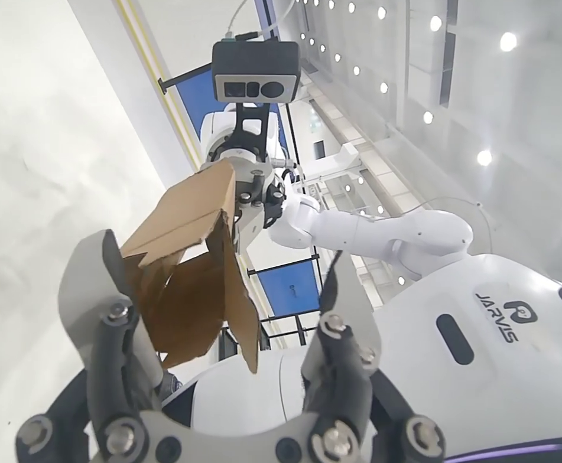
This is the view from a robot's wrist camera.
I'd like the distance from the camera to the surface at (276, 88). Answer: 22.8 centimetres
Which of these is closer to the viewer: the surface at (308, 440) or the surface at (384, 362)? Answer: The surface at (308, 440)
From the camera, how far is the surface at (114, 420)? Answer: 5.3 centimetres
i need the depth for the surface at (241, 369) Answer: 51.9 centimetres
